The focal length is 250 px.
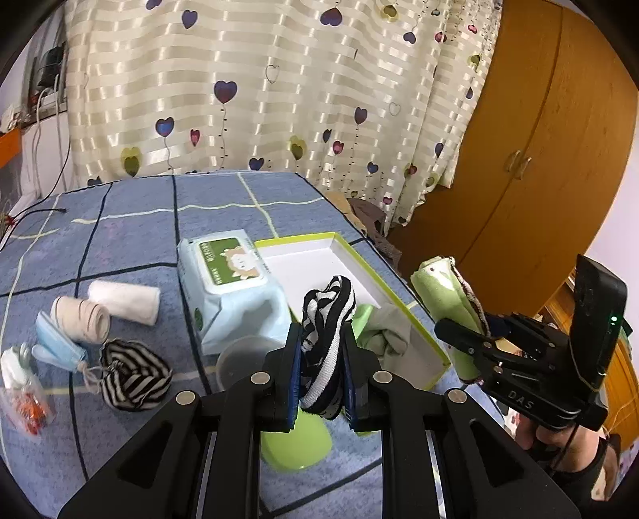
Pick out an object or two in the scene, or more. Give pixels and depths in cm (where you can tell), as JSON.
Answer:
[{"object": "face mask", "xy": [56, 343]}, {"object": "white towel roll", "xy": [124, 300], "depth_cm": 21.6}, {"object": "small packet", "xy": [24, 395]}, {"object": "light green cloth", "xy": [380, 331], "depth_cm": 28.1}, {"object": "wet wipes pack", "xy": [232, 288], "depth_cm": 21.7}, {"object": "clear round container", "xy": [244, 359]}]

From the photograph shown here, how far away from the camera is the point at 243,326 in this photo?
0.714ft

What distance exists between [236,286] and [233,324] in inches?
1.41

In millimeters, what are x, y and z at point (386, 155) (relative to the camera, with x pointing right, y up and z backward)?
(267, 439, -858)

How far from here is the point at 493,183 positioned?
73.9 cm

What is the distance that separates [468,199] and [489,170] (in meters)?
0.159

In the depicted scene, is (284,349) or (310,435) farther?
(310,435)

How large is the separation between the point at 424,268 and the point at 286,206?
14.78 inches

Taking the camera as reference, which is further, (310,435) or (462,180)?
(462,180)

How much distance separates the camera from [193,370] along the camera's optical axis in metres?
0.212

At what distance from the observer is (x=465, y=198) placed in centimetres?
86.0

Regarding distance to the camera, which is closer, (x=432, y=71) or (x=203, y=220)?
(x=203, y=220)

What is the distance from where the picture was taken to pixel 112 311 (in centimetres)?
20.5

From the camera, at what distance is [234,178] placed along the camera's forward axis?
539mm

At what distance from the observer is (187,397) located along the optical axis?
0.065 metres

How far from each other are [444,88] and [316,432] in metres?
1.046

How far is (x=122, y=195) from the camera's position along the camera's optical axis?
0.372m

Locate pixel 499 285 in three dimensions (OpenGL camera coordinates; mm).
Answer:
(732, -70, -794)
